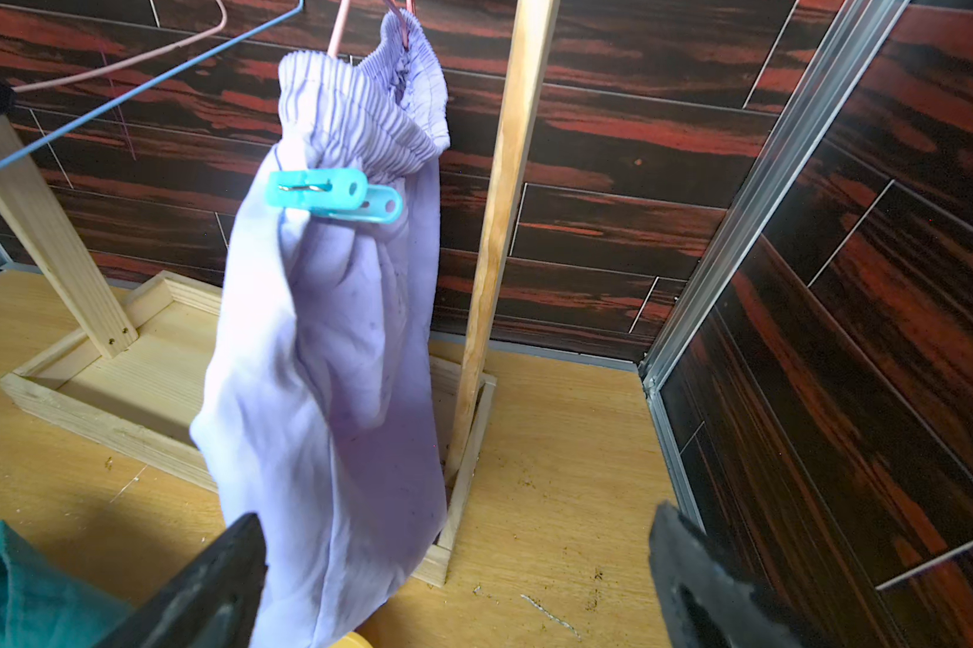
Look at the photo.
[request] What vertical correction in the tool frame aligns the tool tip with the light blue clothespin?
[reply] 5.5 centimetres up
[request] Would moving the gripper 22 centimetres in its pointing direction leave it still before the light blue clothespin? Reply YES or NO.
[reply] NO
[request] If I wanted my jaws lined up with the light blue clothespin, how far would I slide sideways?
[reply] 4.4 centimetres to the left
